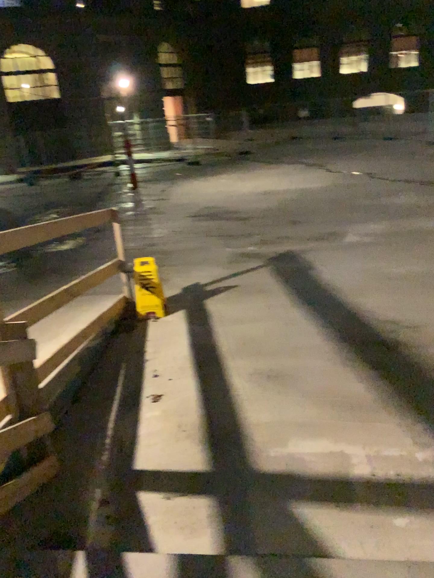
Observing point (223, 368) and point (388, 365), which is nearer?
point (388, 365)

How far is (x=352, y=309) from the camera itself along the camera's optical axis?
475cm

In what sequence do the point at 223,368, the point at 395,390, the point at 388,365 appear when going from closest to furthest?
1. the point at 395,390
2. the point at 388,365
3. the point at 223,368

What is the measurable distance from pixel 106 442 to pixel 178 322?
1.78 m

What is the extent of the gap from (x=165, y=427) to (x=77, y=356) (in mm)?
1070

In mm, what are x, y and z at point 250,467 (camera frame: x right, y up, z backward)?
(214, -1133, -2936)

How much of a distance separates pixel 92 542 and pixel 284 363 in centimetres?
205

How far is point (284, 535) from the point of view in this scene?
2.41 meters

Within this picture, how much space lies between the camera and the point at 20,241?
11.0ft

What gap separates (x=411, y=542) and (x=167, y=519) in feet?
4.10

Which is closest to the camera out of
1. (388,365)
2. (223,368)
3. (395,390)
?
(395,390)

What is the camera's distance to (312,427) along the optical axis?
3209 mm

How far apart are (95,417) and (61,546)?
115 centimetres

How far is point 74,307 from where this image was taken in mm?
4996

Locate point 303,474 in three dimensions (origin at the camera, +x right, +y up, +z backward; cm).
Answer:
(51, -113, -284)

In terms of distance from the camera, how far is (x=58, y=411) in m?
3.61

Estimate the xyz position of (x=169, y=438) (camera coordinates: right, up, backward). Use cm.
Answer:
(-32, -106, -327)

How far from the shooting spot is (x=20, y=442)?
8.98 feet

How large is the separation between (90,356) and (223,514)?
2.07 metres

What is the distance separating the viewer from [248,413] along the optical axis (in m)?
3.43

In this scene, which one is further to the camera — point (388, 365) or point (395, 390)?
point (388, 365)

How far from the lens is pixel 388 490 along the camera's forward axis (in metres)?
2.65
